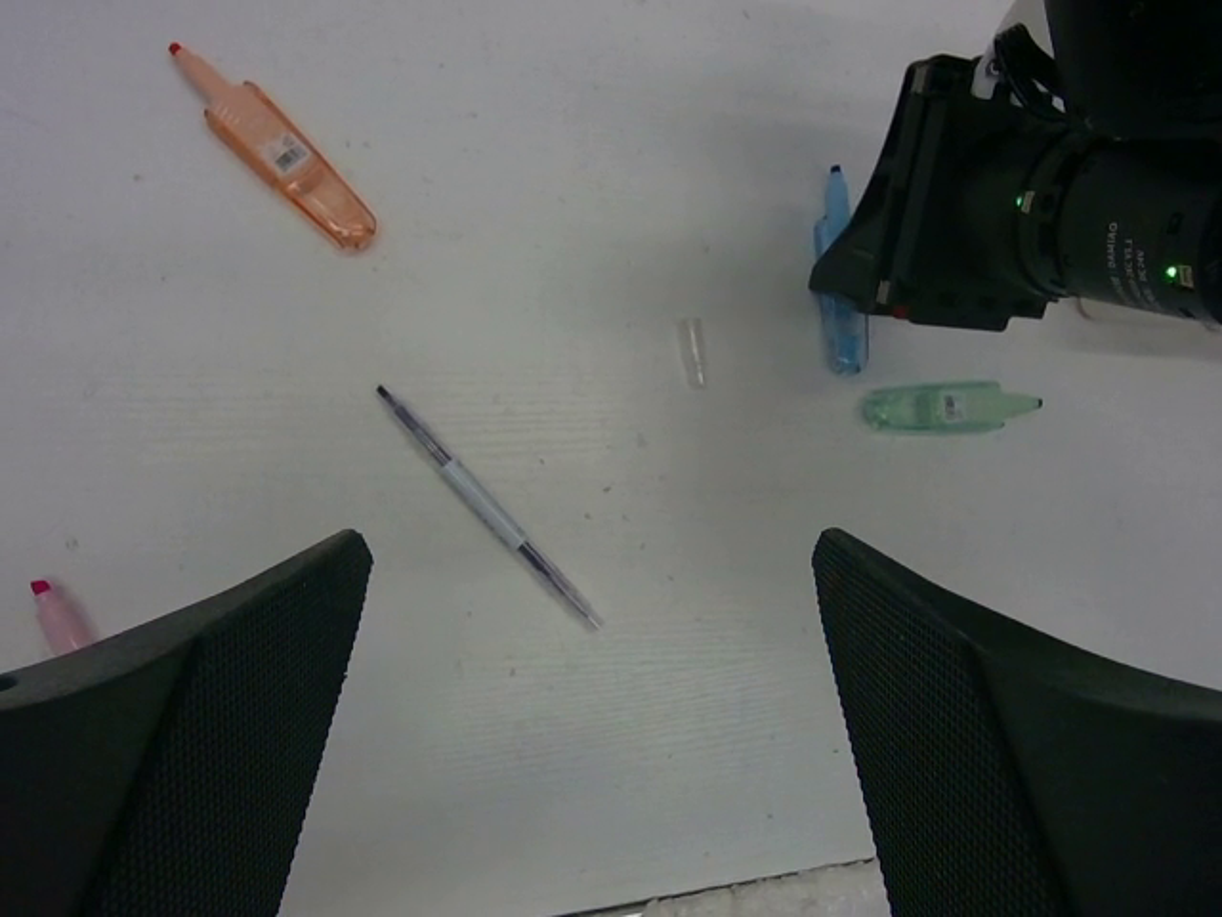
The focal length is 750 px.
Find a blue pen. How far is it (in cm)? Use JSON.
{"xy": [846, 329], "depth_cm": 38.5}
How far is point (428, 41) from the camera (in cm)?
35.0
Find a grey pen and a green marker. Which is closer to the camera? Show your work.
Grey pen: at (468, 488), depth ≈ 32.7 cm
Green marker: at (948, 409), depth ≈ 39.1 cm
Compare the depths: 32.7 < 39.1
Closer to the camera: grey pen
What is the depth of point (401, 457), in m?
0.326
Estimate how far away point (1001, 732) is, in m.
0.080
